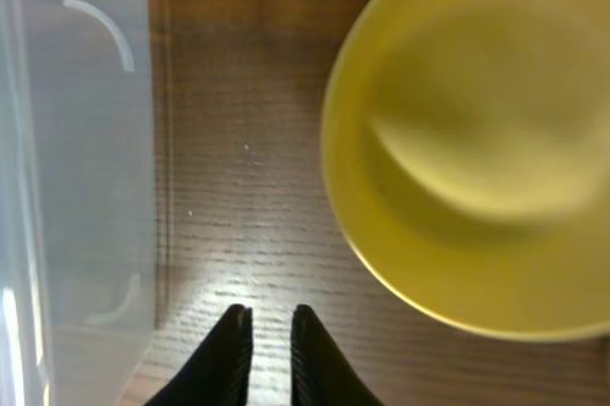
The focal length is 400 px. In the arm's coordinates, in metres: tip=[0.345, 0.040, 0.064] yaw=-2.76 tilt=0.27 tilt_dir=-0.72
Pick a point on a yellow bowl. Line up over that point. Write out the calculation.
Yellow bowl: pixel (492, 126)
Where the gripper would land: (289, 239)
Offset right in the image ≈ 0.075 m
Offset up in the image ≈ 0.050 m
Image right, in the arm's axes = (cos(yaw), sin(yaw)) = (cos(-2.76), sin(-2.76)) = (-0.928, -0.372)
Image up, in the arm's axes = (-sin(yaw), cos(yaw)) = (0.372, -0.928)
Move = offset right · image right + offset up · image up = 0.075 · (-0.928, -0.372) + 0.050 · (0.372, -0.928) = (-0.051, -0.074) m
Target = tip + move = (0.345, 0.040) + (-0.051, -0.074) = (0.294, -0.034) m
Distance to move = √((-0.051)² + (-0.074)²) = 0.090 m
Lined up before the move (within 0.02 m)? 0.090 ≥ 0.02, so no
